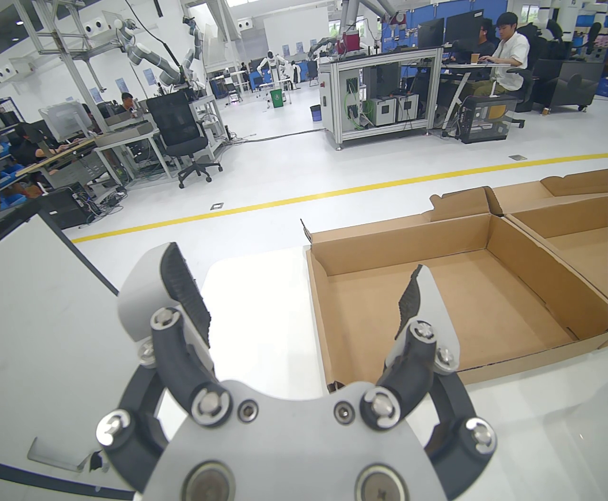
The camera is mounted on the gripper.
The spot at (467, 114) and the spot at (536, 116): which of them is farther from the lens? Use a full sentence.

Between the spot at (467, 114) and the spot at (536, 116), the one lying at greater depth is the spot at (536, 116).

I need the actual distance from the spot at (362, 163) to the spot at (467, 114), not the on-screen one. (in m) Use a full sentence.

As the crow flies, the spot at (362, 163) to the spot at (467, 114) is 1.36 m.

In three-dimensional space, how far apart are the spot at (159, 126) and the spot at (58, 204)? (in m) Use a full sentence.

The distance of the spot at (159, 126) from the spot at (58, 204) is about 1.55 m.

